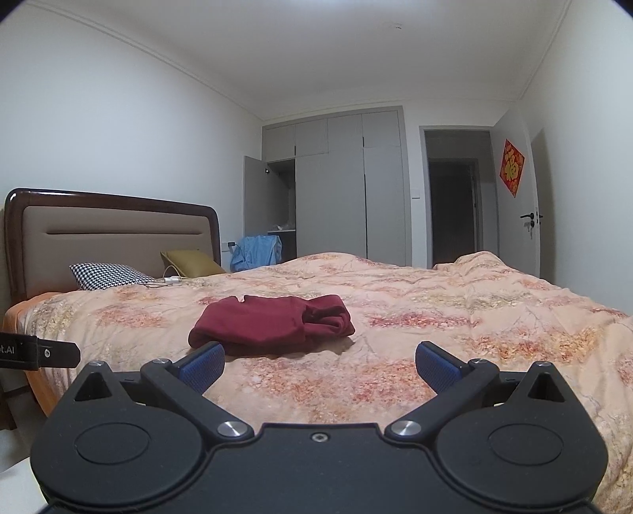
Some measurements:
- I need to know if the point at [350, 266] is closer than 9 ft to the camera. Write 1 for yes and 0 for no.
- 1
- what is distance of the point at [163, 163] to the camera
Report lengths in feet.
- About 6.8 ft from the camera.
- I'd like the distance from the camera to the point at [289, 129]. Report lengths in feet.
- It's roughly 11.0 ft from the lens.
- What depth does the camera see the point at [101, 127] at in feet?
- Somewhere near 4.8 ft.
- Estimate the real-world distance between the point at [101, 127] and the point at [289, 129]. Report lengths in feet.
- 7.6 ft or so.
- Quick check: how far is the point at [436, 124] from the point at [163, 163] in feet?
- They're about 9.0 ft apart.
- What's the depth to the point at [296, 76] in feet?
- Close to 8.8 ft.
